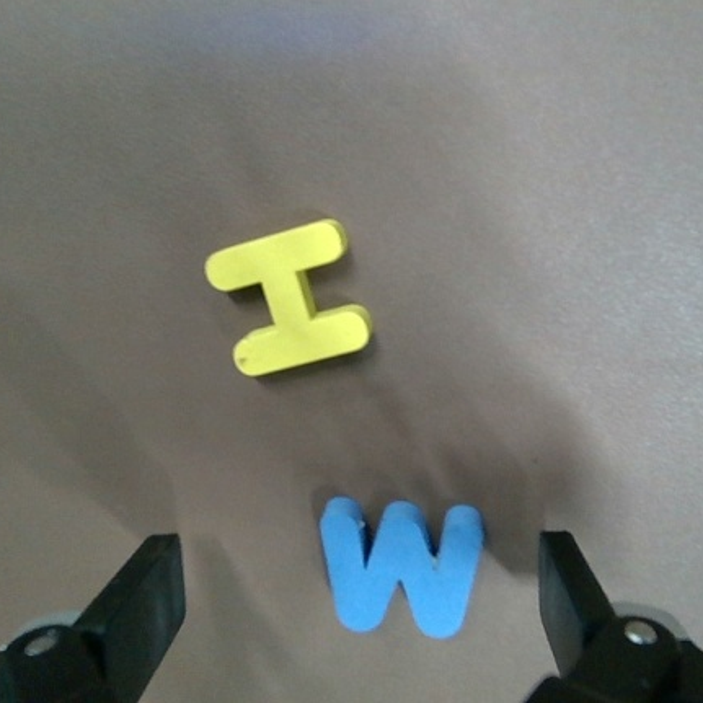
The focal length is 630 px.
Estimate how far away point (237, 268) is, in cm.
14.0
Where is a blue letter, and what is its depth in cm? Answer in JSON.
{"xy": [364, 573], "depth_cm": 15.2}
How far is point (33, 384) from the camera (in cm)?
15.9
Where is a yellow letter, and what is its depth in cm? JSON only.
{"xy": [304, 335], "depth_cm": 14.2}
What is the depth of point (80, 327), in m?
0.155
